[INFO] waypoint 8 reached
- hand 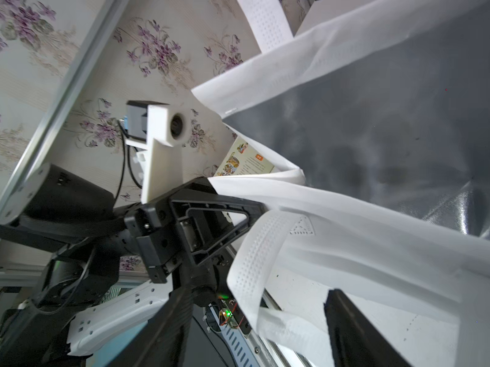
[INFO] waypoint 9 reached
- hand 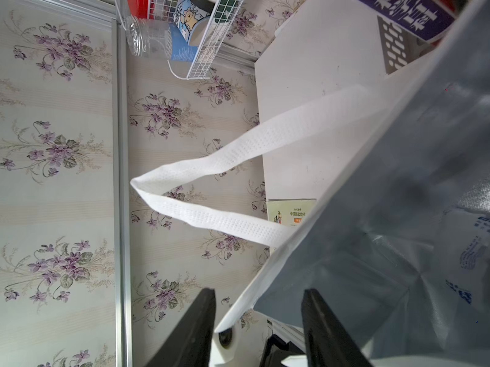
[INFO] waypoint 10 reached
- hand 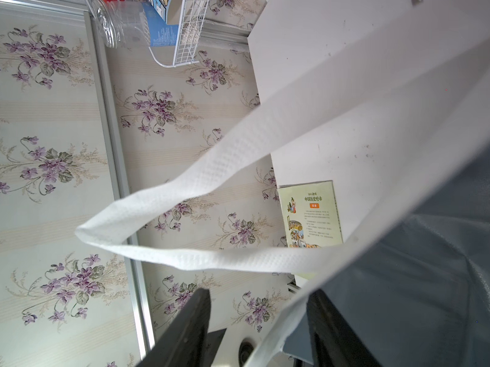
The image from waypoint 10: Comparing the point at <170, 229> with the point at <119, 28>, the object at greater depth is the point at <170, 229>.
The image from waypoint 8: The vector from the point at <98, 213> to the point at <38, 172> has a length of 0.060 m.
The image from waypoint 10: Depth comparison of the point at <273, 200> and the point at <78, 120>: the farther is the point at <273, 200>.
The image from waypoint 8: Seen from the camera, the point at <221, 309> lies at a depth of 0.440 m.
